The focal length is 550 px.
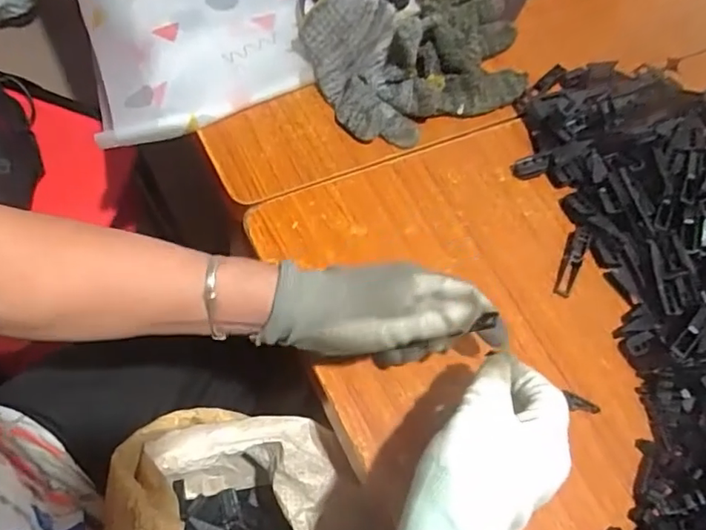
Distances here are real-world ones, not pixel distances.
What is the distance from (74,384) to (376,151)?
35.6 cm

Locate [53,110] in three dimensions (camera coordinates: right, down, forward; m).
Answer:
(-0.405, -0.206, 0.731)

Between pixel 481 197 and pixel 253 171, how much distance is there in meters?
0.21

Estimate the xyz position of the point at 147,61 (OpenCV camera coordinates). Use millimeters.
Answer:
(-203, -197, 549)

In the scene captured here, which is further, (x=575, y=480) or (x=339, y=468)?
(x=339, y=468)

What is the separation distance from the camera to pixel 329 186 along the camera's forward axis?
50.7cm

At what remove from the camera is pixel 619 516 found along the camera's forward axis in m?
0.41

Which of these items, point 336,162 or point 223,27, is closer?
point 336,162

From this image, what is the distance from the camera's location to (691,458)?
427 mm

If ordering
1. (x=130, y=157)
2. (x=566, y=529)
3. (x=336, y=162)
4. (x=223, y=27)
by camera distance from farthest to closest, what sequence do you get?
(x=130, y=157) → (x=223, y=27) → (x=336, y=162) → (x=566, y=529)

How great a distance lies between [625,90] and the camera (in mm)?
616

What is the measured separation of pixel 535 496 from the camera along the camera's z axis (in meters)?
0.32

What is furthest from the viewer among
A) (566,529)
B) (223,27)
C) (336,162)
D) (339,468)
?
(223,27)

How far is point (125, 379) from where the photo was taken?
507mm

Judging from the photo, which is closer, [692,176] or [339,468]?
[339,468]

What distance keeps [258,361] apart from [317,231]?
16.8 cm

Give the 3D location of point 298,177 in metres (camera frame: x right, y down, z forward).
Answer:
(-0.052, -0.076, 0.507)

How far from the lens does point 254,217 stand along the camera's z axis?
0.47 metres

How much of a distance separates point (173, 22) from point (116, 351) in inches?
12.90

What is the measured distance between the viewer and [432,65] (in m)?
0.56

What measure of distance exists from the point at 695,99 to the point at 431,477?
497 mm

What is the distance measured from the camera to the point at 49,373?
0.48 metres

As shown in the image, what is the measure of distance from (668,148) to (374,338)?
374 mm
